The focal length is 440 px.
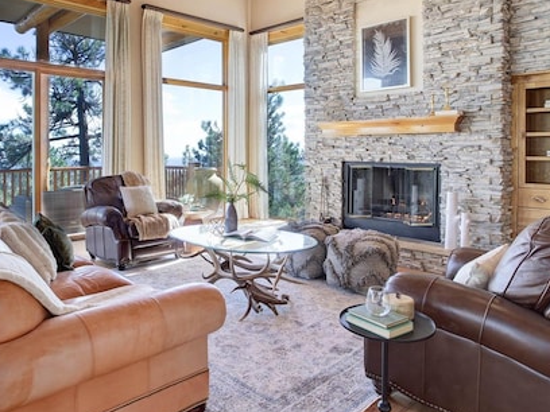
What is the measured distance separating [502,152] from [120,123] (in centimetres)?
452

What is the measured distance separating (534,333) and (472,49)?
368 centimetres

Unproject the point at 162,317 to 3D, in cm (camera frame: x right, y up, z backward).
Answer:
(-45, -44, -175)

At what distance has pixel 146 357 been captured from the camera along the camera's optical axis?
1764mm

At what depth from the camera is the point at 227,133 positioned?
24.2ft

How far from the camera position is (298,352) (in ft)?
9.06

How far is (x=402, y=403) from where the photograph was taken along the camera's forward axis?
7.60 ft

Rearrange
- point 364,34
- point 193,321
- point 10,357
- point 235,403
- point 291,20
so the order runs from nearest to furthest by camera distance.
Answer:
point 10,357
point 193,321
point 235,403
point 364,34
point 291,20

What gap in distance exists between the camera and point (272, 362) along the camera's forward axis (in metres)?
2.61

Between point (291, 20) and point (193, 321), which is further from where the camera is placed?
point (291, 20)

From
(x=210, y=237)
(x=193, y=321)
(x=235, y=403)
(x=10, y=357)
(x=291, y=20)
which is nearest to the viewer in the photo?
(x=10, y=357)

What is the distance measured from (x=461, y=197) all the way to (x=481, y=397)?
322 centimetres

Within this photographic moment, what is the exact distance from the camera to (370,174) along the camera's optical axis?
5.58 meters

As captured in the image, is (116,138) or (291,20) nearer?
(116,138)

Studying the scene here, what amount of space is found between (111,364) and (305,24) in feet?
18.0

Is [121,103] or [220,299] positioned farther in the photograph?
[121,103]

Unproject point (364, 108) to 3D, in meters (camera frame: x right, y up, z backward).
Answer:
(1.11, 1.24, -5.52)

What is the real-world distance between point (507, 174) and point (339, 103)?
6.99 feet

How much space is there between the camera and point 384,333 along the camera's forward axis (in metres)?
1.69

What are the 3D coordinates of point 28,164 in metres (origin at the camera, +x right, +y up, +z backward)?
(-3.05, 0.51, -5.15)

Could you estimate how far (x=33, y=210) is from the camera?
5.26m

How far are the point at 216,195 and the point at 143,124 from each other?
2.72m

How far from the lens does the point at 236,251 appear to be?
3178mm
